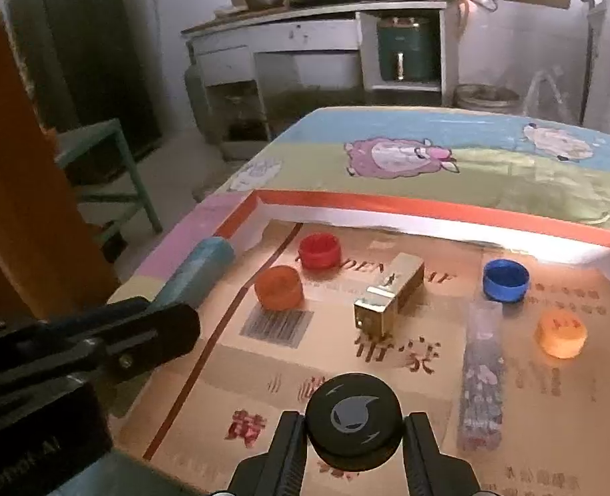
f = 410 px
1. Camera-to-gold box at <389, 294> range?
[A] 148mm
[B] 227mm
B
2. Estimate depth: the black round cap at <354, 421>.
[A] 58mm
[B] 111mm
B
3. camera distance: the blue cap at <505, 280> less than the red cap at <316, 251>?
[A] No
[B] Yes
B
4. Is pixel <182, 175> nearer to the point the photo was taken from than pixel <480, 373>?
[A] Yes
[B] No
B
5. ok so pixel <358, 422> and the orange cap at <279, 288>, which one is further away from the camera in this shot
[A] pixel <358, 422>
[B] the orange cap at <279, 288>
B
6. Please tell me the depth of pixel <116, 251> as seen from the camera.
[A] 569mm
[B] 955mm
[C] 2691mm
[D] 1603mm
D
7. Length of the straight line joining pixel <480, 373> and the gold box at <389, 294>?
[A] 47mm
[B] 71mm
B
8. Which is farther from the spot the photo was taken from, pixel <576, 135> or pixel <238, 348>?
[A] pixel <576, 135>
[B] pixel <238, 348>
A
